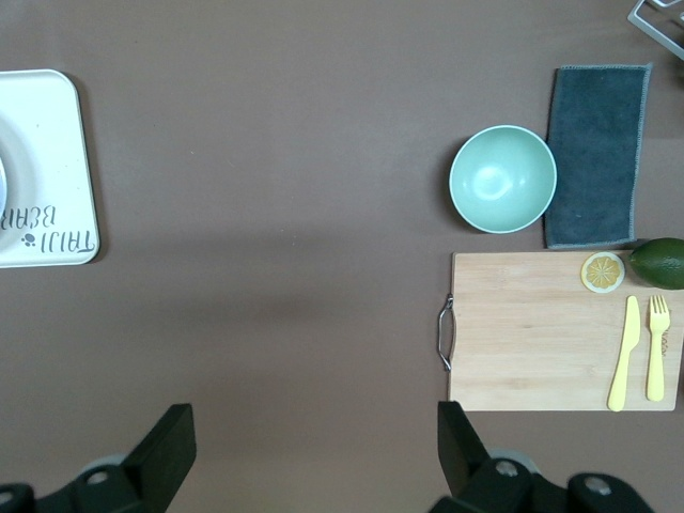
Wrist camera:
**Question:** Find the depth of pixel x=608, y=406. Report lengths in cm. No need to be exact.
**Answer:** about 60 cm

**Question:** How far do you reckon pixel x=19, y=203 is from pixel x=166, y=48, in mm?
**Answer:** about 305 mm

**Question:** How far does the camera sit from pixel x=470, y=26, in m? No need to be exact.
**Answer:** about 0.53 m

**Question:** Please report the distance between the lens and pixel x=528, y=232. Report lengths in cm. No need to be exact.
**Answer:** about 58 cm

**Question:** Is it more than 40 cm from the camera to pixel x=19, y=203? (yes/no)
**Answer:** yes

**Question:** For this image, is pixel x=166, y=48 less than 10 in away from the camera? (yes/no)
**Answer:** no

